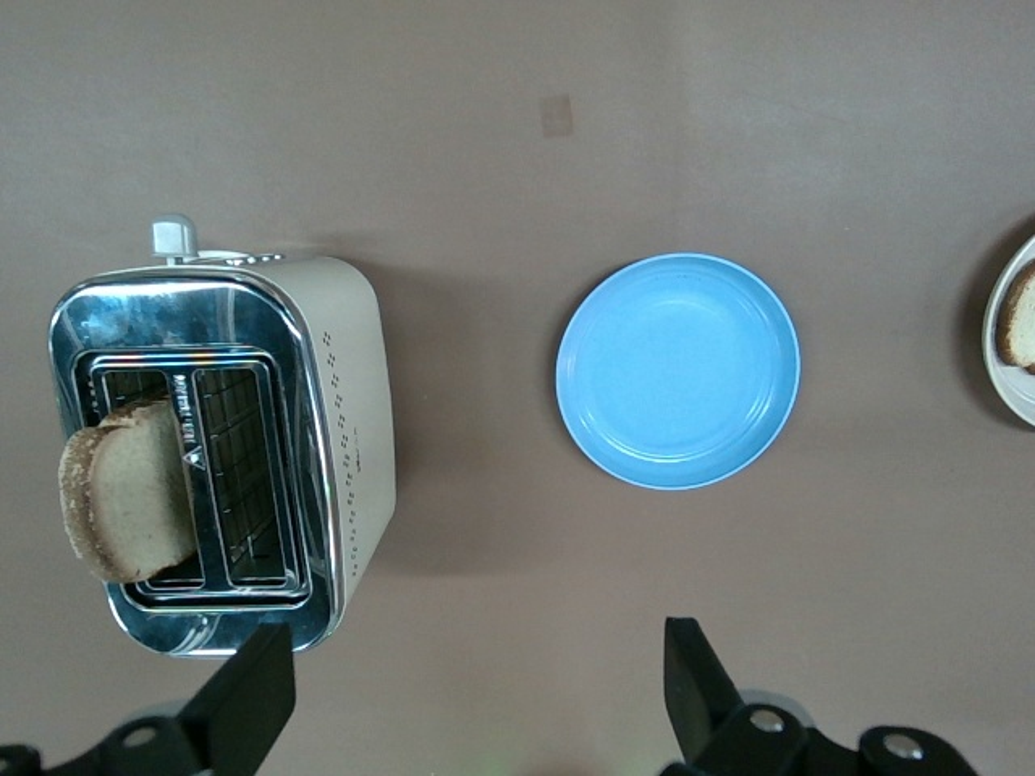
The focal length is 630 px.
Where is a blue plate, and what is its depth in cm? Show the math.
Pixel: (681, 356)
Opposite edges: (557, 371), (799, 371)
Span in pixels = 799 - 557 = 242 px
Physical span: about 20.0 cm
Distance = focal length * physical span / span in pixels = 630 * 20.0 / 242 = 52.1 cm
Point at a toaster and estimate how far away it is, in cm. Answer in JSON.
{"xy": [261, 346], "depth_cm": 34.7}
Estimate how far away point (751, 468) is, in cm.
55.6
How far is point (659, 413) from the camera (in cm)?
53.6
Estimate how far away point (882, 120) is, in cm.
48.2
